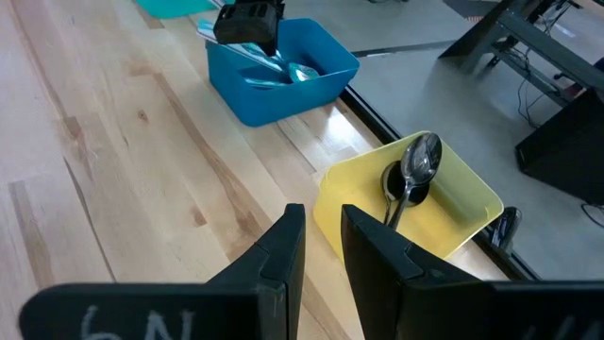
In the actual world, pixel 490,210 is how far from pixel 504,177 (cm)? Approx. 195.7cm
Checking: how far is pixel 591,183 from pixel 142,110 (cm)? Approx. 260.1cm
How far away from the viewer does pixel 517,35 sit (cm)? Approx. 228.6cm
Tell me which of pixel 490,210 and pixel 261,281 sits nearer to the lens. Pixel 261,281
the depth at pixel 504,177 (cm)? Approx. 195.9cm
